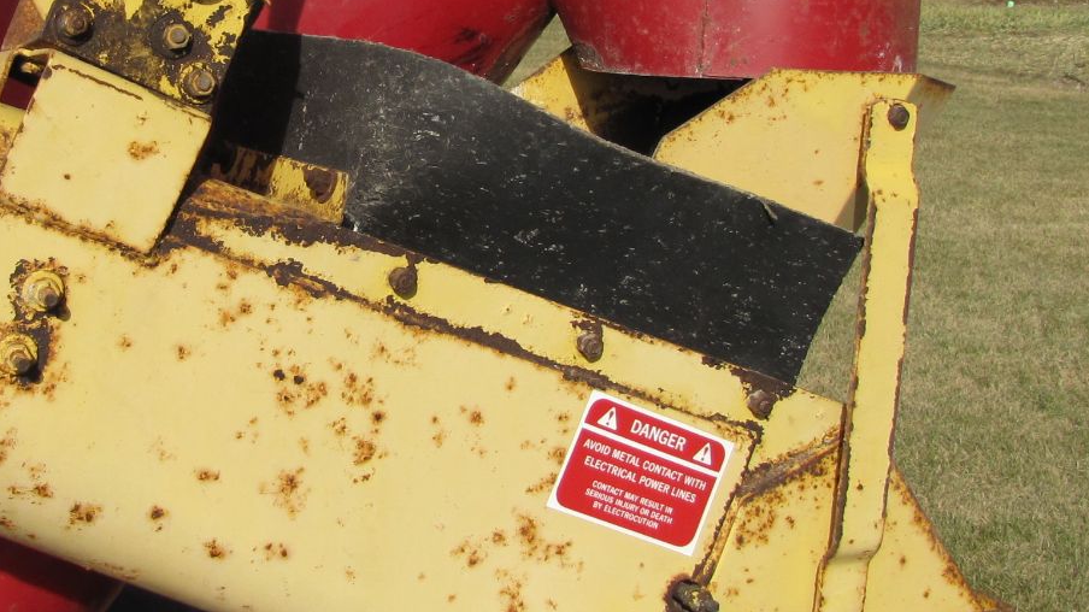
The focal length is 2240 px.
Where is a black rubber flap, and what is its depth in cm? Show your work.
Position in the image: (541, 198)
Edge pixels: (230, 72), (823, 313)
Size in pixels = sqrt((823 - 230)^2 + (313 - 72)^2) = 640 px
Actual size ≈ 46.1 cm
Depth = focal length * actual size / size in pixels = 2240 * 46.1 / 640 = 161.3 cm
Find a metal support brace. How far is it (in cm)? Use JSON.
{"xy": [873, 362], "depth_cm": 166.2}
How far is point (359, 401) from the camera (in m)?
1.505
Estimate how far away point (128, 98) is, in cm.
144.2
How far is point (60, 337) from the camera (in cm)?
143.8
